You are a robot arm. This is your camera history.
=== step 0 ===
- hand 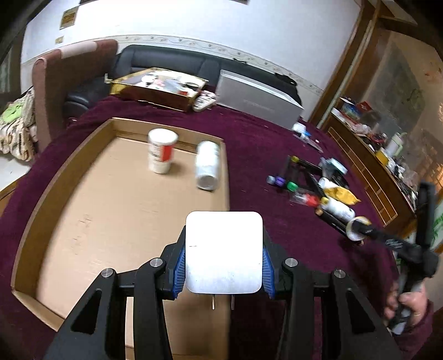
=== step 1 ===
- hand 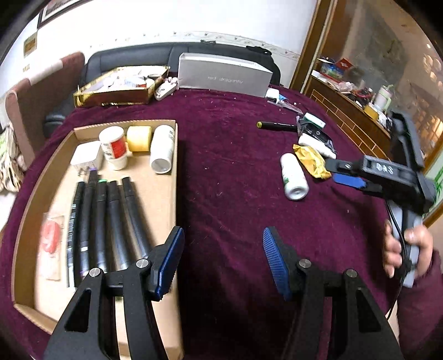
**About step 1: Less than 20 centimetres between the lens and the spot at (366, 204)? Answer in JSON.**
{"value": false}

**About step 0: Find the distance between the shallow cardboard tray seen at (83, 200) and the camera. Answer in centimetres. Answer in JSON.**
{"value_cm": 15.7}

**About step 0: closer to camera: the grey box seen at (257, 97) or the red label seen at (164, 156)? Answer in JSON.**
{"value": "red label"}

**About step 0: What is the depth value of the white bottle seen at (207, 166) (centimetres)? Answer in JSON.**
{"value_cm": 22.7}

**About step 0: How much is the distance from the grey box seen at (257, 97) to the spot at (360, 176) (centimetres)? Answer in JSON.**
{"value_cm": 95.3}

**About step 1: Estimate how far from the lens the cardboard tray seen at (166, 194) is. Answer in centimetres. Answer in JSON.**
{"value_cm": 20.4}

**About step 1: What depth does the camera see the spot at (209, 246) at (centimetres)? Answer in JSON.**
{"value_cm": 17.4}

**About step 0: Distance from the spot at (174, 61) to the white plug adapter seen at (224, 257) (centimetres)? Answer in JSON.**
{"value_cm": 155.2}

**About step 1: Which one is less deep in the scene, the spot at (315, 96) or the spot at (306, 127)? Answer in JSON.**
{"value": "spot at (306, 127)"}

